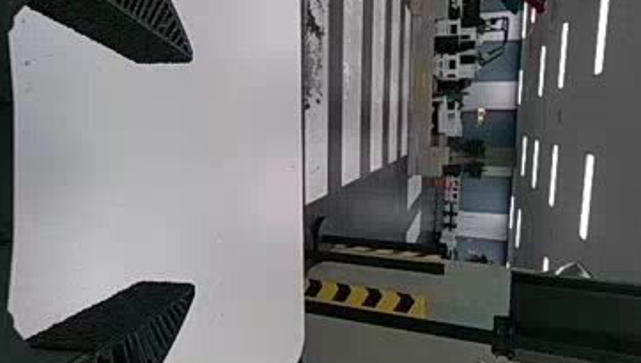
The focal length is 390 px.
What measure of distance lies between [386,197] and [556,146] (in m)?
4.779

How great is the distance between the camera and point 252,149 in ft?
1.528

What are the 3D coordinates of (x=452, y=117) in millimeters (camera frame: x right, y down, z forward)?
(3100, -1501, 8865)

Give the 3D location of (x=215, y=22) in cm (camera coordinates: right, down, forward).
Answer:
(-10.6, -16.1, 38.5)

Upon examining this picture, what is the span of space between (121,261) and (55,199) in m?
0.073

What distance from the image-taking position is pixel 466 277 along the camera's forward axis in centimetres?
252.7

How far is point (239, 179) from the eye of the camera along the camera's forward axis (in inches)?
17.55

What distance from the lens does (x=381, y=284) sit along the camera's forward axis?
94.89 inches

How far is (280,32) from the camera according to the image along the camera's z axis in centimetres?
50.8

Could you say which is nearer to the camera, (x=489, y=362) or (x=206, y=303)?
(x=206, y=303)

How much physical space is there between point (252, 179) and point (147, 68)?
0.189 metres

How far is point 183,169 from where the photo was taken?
35.8 centimetres

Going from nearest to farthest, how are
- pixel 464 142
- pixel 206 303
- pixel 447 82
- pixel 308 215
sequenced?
pixel 206 303, pixel 308 215, pixel 447 82, pixel 464 142

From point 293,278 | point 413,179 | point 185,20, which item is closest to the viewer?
point 185,20

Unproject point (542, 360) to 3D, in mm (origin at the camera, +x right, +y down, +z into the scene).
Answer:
(818, 659, 1392)

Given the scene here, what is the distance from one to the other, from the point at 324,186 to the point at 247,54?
240.5cm

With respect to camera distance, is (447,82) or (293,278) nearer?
(293,278)

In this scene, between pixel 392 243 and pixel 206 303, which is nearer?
pixel 206 303

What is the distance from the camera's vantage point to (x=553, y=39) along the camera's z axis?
26.494 feet

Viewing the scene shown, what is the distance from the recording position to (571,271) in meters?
1.491

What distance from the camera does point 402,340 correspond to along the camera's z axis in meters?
2.233

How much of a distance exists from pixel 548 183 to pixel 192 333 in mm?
9394

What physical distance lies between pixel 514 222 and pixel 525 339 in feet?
38.348
